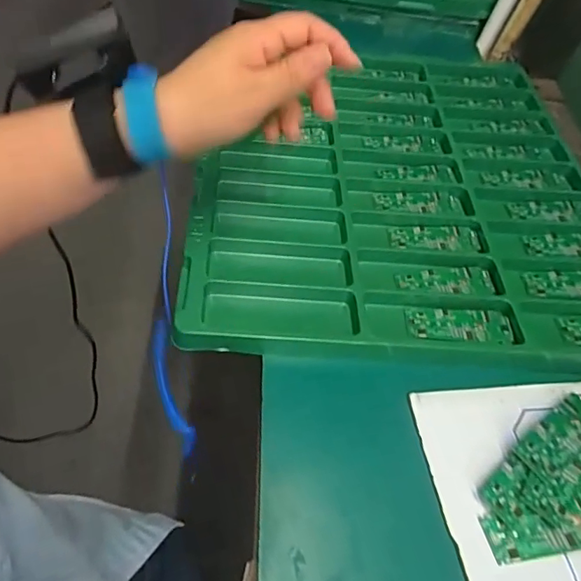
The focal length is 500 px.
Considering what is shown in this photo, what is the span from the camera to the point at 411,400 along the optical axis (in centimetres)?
35.0

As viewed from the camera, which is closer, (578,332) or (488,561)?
(488,561)

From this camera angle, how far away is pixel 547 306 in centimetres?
40.8

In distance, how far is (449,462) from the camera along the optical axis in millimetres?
331

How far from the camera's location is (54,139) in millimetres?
281

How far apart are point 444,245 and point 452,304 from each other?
0.062 meters

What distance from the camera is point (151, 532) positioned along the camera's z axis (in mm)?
448

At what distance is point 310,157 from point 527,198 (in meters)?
0.203

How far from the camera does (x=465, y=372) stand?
370 millimetres

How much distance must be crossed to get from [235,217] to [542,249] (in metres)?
0.265

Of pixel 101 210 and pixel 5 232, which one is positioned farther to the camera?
pixel 101 210

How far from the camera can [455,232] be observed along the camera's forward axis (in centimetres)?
44.1

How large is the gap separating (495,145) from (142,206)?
655 mm

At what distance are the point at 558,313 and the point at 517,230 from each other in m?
0.085

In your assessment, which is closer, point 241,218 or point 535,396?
point 535,396

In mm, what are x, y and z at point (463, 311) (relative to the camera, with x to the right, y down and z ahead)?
(128, 13, 390)

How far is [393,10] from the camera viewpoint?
2.105 feet

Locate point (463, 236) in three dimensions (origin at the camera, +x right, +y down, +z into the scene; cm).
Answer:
(14.6, -4.9, 44.0)

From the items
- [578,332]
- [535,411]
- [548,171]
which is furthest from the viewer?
[548,171]

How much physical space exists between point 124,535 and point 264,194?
31.9 centimetres

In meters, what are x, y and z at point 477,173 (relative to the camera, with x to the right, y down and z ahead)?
(0.182, -0.118, 0.499)

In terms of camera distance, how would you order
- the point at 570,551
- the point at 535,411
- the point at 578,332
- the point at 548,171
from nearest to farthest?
the point at 570,551
the point at 535,411
the point at 578,332
the point at 548,171

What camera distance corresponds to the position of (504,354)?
366 millimetres
